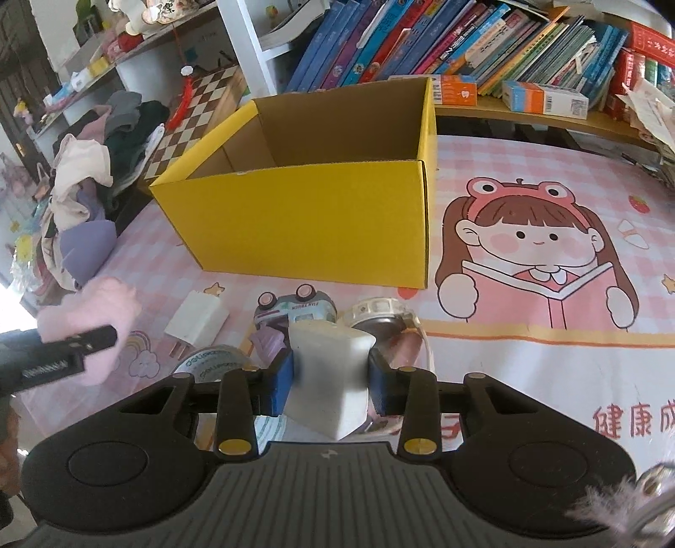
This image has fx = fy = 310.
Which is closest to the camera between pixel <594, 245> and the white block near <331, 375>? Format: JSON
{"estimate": "white block near <331, 375>"}

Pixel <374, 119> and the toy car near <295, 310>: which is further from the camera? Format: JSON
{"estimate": "pixel <374, 119>"}

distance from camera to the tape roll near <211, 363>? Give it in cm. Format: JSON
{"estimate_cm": 21.3}

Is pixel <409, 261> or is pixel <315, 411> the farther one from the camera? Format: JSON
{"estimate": "pixel <409, 261>"}

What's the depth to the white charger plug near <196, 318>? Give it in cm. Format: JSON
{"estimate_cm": 25.3}

